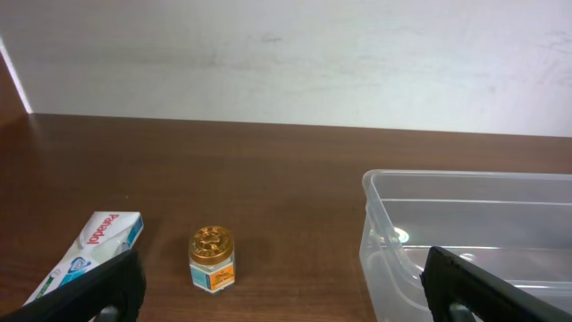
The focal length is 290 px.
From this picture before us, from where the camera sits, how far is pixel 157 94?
60.6 cm

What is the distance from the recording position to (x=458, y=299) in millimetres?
78

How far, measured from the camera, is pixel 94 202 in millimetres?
378

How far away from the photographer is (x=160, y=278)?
0.283 m

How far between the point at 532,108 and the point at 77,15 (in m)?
0.929

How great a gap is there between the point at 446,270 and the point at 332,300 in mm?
214

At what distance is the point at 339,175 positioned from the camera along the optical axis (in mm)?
460

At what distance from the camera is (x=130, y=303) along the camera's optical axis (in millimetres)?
86

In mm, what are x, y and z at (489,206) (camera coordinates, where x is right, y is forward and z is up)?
(212, 302, -47)

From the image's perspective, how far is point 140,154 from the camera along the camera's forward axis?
0.493 m

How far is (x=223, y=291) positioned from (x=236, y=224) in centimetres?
9.3

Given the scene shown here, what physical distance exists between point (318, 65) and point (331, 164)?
211mm

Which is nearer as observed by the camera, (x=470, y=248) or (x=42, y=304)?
(x=42, y=304)

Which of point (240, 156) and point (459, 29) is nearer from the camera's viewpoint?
point (240, 156)

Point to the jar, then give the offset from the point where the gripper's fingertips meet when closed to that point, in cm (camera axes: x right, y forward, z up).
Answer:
(213, 258), offset (-6.4, 15.5, -5.0)

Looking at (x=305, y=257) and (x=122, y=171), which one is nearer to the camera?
(x=305, y=257)

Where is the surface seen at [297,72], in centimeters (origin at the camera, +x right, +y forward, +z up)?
(1.8, 58.0, 17.9)

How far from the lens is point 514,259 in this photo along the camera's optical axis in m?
0.323
